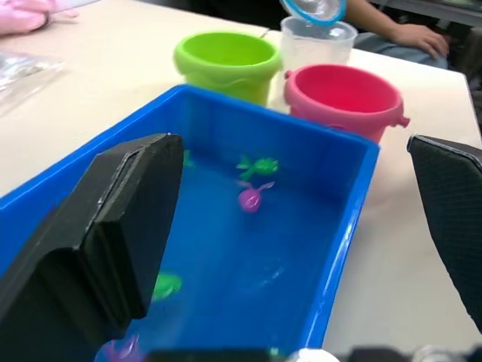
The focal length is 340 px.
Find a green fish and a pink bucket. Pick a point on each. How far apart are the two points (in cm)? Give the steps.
Green fish: at (265, 165), depth ≈ 32.2 cm
Pink bucket: at (343, 97), depth ≈ 38.2 cm
Offset in the image plane ≈ 11.3 cm
Depth offset = 38.2 − 32.2 = 6.0 cm
Total distance = √(offset in the image plane² + depth offset²) = √(11.3² + 6.0²) = 12.8 cm
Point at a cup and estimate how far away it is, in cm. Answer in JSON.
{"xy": [223, 58], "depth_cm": 41.5}
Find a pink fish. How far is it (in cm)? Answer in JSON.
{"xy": [250, 197], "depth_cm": 30.0}
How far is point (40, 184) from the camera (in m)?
0.21
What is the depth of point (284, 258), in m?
0.26
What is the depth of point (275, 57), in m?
0.37
